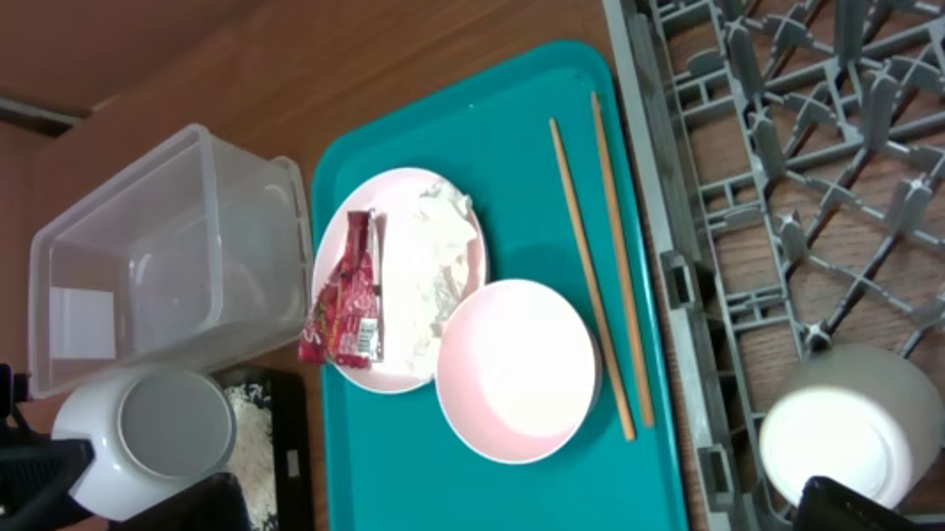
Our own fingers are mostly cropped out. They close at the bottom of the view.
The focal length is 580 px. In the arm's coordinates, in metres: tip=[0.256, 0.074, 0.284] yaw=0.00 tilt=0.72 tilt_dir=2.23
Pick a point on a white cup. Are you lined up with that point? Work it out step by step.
White cup: at (852, 430)
Going straight down, the gripper lands at: (717, 417)
Gap right in the image ≈ 0.055 m
Gap up in the image ≈ -0.002 m
Image right, in the arm's axes = (cos(yaw), sin(yaw)) = (cos(0.00), sin(0.00)) = (1.000, 0.000)
Image up, in the arm's axes = (-sin(yaw), cos(yaw)) = (0.000, 1.000)
Move = gap right · image right + gap up · image up = 0.055 · (1.000, 0.000) + (-0.002) · (0.000, 1.000) = (0.055, -0.002) m
Target = tip + move = (0.256, 0.074) + (0.055, -0.002) = (0.311, 0.072) m
Length of the move = √(0.055² + (-0.002)²) = 0.055 m
Lined up (within 0.02 m)? 0.055 ≥ 0.02, so no
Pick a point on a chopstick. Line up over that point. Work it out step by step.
Chopstick: at (556, 140)
Going straight down, the gripper lands at: (717, 417)
Gap right in the image ≈ -0.123 m
Gap up in the image ≈ 0.189 m
Image right, in the arm's axes = (cos(yaw), sin(yaw)) = (cos(0.00), sin(0.00)) = (1.000, 0.000)
Image up, in the arm's axes = (-sin(yaw), cos(yaw)) = (0.000, 1.000)
Move = gap right · image right + gap up · image up = -0.123 · (1.000, 0.000) + 0.189 · (0.000, 1.000) = (-0.123, 0.189) m
Target = tip + move = (0.256, 0.074) + (-0.123, 0.189) = (0.133, 0.263) m
Length of the move = √((-0.123)² + 0.189²) = 0.225 m
Lined up before moving (within 0.02 m)? 0.225 ≥ 0.02, so no
